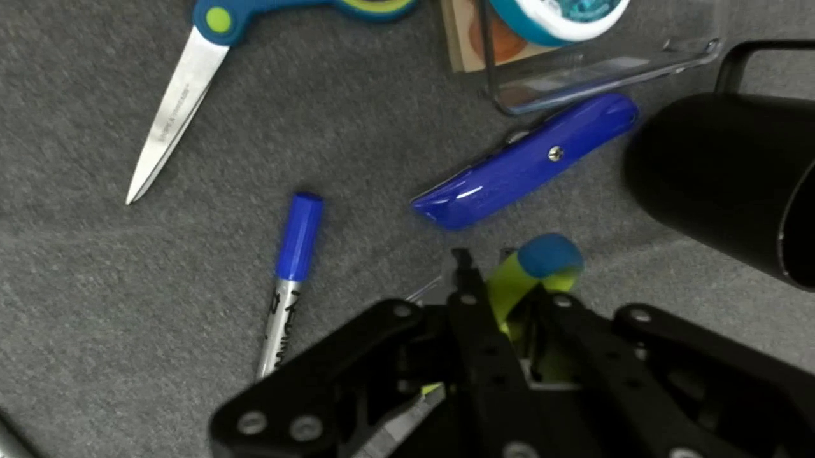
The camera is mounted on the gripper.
The overall length of the blue utility knife works out to 130 millimetres.
The blue-capped marker sits 237 millimetres from the camera.
The real-world distance between the blue utility knife at (528, 165) and the black mug at (720, 172) is approximately 90 millimetres.
